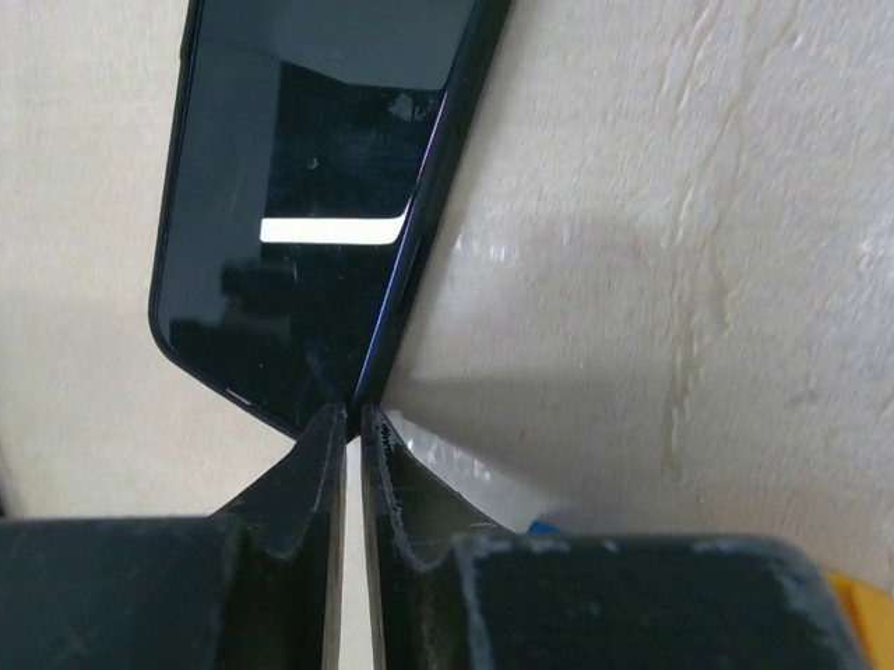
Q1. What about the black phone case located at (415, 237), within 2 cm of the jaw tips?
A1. Nope.

